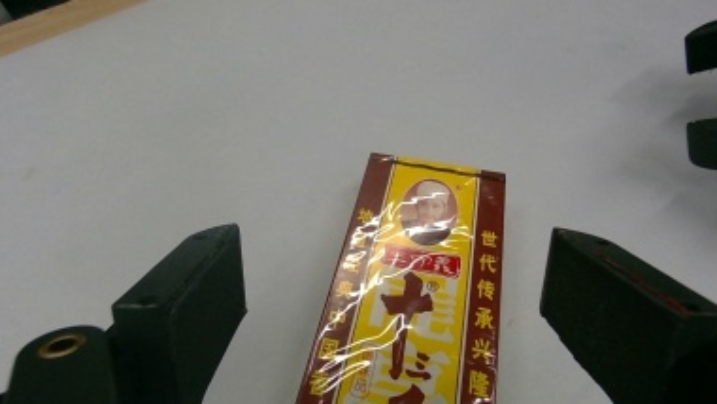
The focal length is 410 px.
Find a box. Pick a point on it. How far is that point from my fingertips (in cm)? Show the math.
Where the fingertips would meet: at (387, 254), depth ≈ 11.4 cm
Box: at (395, 397), depth ≈ 12.2 cm
Forward = object depth - fingertip depth = 12.2 - 11.4 = 0.8 cm
Right of the fingertips ≈ 0.3 cm
Down from the fingertips ≈ 4.3 cm
Distance = sqrt(forward^2 + right^2 + down^2) = sqrt(0.8^2 + 0.3^2 + 4.3^2) = 4.4 cm
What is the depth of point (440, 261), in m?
0.148
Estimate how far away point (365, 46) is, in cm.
26.6
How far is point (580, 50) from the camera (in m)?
0.259
